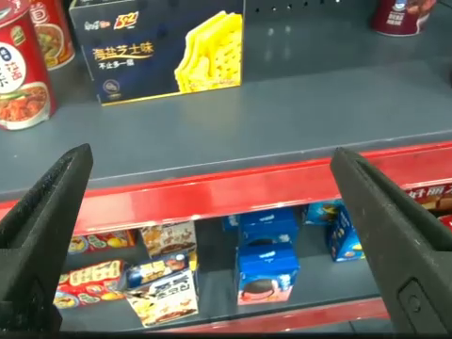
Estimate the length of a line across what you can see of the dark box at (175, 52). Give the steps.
True size ~ 15.6 cm
Endpoints: (83, 52), (241, 52)
Apparent size = 241 - 83 = 158 px
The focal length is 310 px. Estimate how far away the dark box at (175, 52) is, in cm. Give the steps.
Distance = focal length * true size / apparent size = 310 * 15.6 / 158 = 30.6 cm
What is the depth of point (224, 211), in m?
0.276
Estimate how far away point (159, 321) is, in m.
0.549
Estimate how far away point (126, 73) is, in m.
0.315
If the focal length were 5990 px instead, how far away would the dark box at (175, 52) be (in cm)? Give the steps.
Distance = focal length * true size / apparent size = 5990 * 15.6 / 158 = 591.4 cm
